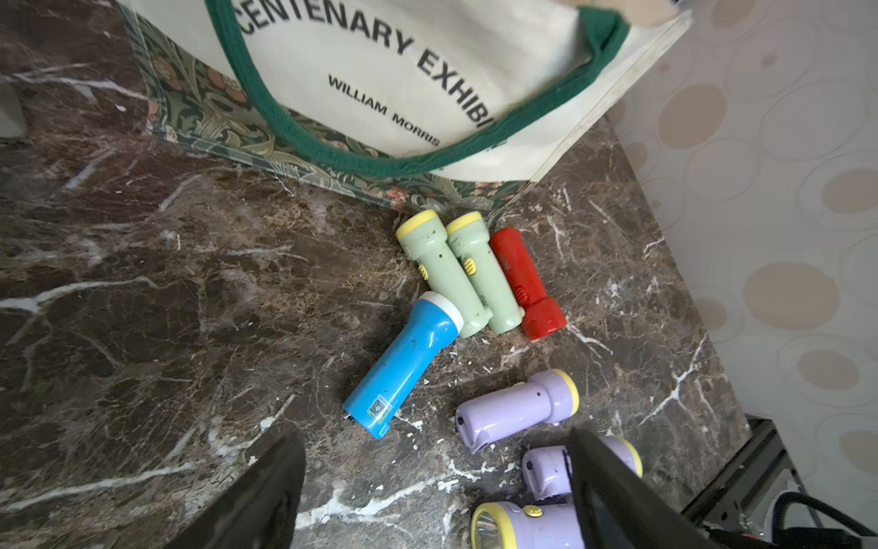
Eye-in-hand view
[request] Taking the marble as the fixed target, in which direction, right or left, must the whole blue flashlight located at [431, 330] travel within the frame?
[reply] left
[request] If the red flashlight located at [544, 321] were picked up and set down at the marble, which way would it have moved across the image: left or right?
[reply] left
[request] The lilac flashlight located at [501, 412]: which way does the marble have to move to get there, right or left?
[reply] right
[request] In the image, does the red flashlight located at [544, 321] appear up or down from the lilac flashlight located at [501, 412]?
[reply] up
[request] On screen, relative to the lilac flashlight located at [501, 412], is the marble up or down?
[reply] up
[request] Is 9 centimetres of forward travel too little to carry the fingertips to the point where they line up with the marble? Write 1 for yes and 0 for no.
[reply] 1
